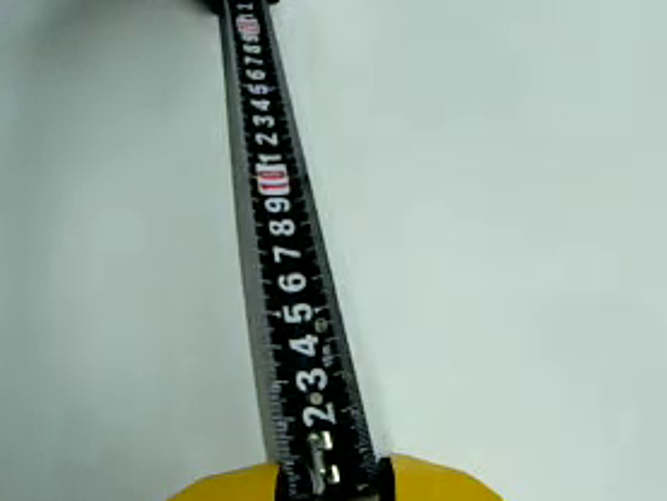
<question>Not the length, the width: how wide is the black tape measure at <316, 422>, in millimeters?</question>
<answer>Best guess: 25 mm.</answer>
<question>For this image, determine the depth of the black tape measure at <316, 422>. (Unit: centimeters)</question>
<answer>Approximately 12.1 cm.</answer>
